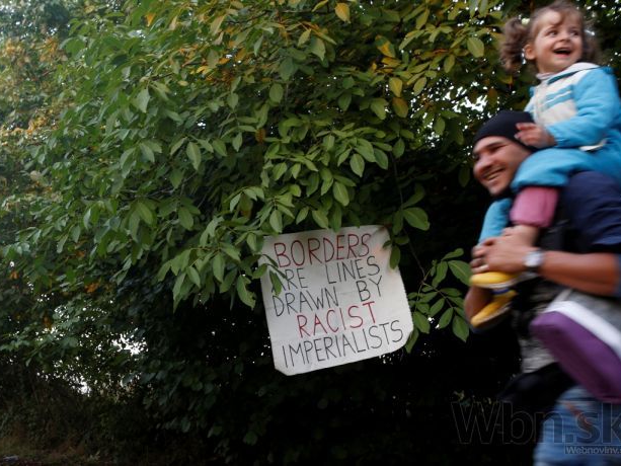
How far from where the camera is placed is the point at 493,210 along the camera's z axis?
1.79 m

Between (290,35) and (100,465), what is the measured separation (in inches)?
232

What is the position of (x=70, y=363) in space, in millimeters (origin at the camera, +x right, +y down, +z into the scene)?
(-2807, 1522, 8810)

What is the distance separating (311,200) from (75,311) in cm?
362

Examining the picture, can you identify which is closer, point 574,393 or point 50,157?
point 574,393

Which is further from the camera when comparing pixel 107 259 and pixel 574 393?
pixel 107 259

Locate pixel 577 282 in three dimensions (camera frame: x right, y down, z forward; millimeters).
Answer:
(502, 92, 1408)

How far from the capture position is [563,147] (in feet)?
5.18

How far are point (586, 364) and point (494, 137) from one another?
1.83 ft

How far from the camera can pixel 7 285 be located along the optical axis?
29.8ft

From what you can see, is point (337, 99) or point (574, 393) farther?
point (337, 99)

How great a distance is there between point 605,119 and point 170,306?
4.43 metres

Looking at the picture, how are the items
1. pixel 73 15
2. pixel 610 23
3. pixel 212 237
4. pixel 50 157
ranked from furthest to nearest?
1. pixel 73 15
2. pixel 50 157
3. pixel 610 23
4. pixel 212 237

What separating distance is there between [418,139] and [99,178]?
1.97m

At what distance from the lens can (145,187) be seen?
3.78m

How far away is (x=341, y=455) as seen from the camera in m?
5.31

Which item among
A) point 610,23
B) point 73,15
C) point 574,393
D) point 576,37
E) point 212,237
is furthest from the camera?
point 73,15

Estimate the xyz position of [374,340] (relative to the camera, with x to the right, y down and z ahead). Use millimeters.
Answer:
(325, 549, 3822)

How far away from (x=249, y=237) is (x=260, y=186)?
1.21ft

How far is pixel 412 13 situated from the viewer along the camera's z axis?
12.6 feet

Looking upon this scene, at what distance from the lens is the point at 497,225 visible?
5.84 ft

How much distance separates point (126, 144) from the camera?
379cm

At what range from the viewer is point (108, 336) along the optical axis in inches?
281
